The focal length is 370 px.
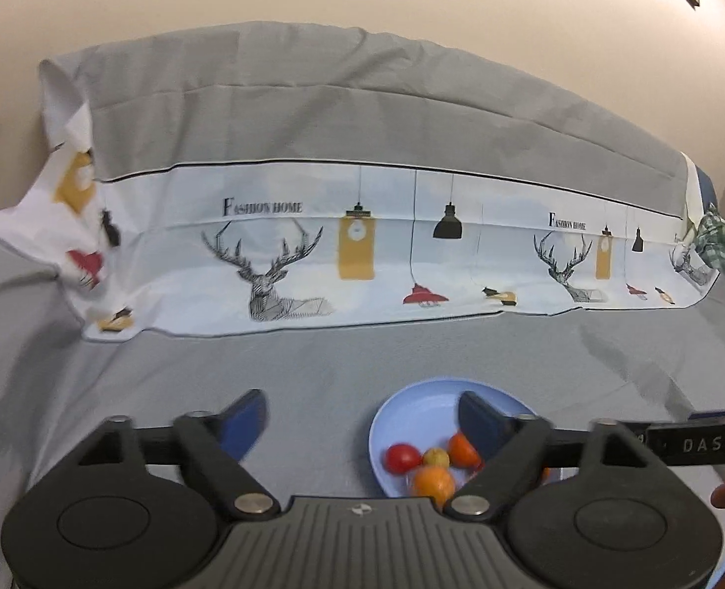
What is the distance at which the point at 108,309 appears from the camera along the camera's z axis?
1.516ft

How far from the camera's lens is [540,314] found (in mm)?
600

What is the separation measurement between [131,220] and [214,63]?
27.5 centimetres

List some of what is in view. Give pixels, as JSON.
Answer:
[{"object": "printed band", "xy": [374, 253]}, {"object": "black bar", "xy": [701, 443]}]

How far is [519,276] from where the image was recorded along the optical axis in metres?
0.706

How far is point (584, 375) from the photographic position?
1.524ft

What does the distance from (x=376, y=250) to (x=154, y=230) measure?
1.210 ft

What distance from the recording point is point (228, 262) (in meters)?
0.565

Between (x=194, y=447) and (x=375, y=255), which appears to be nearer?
(x=194, y=447)

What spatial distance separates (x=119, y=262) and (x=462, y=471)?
1.818 feet

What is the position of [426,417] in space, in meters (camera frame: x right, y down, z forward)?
(0.069, 0.132, 0.375)

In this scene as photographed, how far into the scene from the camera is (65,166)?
1.109 feet

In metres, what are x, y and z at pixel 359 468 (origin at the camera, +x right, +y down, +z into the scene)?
(-0.003, 0.163, 0.319)

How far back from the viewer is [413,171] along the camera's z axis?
1.968 ft

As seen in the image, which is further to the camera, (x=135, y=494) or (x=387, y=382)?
(x=387, y=382)

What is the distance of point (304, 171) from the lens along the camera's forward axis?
1.812ft

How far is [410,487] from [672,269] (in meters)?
1.136

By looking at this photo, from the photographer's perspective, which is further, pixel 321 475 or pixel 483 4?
pixel 483 4
